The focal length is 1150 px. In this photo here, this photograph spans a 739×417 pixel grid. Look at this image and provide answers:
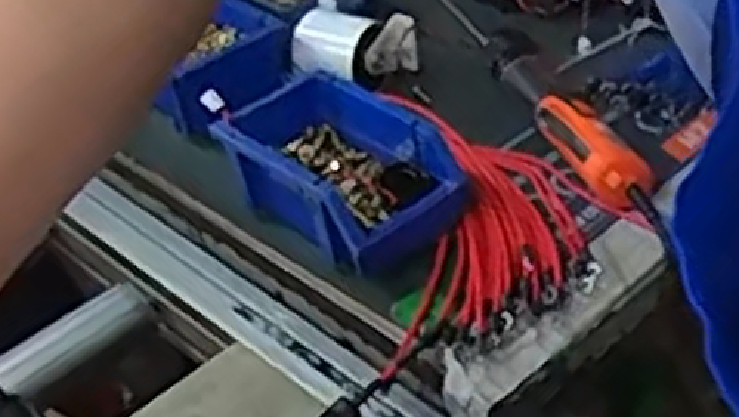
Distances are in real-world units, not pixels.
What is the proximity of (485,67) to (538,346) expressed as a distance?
1.044 ft

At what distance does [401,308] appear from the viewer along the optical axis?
2.501 feet

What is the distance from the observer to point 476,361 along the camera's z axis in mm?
704

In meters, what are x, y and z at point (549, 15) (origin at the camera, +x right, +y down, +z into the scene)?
(0.162, -0.175, 1.032)

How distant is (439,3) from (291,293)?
0.304 m

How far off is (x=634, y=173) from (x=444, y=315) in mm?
171

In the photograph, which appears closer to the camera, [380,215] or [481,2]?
[380,215]

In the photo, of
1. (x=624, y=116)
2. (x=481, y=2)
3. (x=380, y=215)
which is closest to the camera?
(x=380, y=215)

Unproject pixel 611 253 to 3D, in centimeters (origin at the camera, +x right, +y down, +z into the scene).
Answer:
(16.2, 3.1, 76.3)

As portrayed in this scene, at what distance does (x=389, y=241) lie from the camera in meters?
0.780

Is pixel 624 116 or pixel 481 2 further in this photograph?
pixel 481 2

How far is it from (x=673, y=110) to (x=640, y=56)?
0.250 feet

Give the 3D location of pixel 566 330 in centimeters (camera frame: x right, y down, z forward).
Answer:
(12.5, 7.8, 72.7)

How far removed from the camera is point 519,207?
81.4 centimetres

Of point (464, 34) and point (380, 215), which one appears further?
point (464, 34)

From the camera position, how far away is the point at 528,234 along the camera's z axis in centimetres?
78.4

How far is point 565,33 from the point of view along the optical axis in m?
1.035

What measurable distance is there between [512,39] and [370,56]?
0.398ft

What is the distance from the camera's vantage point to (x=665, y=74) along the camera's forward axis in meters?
0.917

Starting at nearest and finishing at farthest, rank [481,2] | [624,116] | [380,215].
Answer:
[380,215], [624,116], [481,2]

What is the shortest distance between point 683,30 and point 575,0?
705 millimetres

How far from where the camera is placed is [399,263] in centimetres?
78.8

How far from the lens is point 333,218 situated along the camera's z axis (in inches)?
30.47
